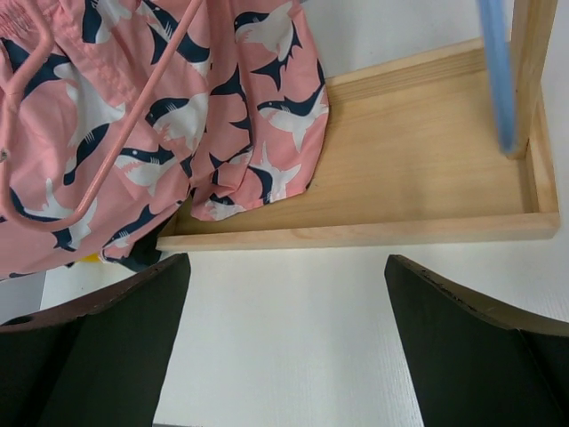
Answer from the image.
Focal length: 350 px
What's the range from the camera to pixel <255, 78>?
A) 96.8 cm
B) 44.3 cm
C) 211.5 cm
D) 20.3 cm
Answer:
B) 44.3 cm
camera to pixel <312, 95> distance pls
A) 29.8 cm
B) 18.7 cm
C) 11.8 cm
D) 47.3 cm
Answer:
D) 47.3 cm
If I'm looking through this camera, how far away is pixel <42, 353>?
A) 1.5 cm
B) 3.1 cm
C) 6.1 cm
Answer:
C) 6.1 cm
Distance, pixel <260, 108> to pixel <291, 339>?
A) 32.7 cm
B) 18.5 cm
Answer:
A) 32.7 cm
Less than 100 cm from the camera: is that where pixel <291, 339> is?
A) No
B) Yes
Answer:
B) Yes
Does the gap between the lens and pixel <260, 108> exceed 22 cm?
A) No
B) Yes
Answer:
B) Yes
